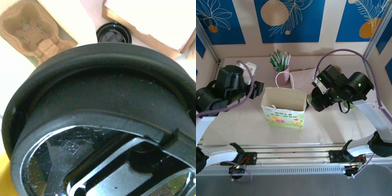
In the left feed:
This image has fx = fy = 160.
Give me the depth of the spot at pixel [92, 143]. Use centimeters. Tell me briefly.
About 6.6 cm.
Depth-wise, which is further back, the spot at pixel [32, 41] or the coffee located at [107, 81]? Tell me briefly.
The spot at pixel [32, 41], it's more distant.
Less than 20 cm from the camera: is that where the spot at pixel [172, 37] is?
No.
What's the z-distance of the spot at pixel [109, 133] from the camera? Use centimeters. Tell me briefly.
It's about 6.2 cm away.
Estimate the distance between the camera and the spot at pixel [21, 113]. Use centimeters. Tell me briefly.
It's roughly 7.1 cm from the lens.
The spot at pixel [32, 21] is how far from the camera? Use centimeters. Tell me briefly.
38.0 cm or so.
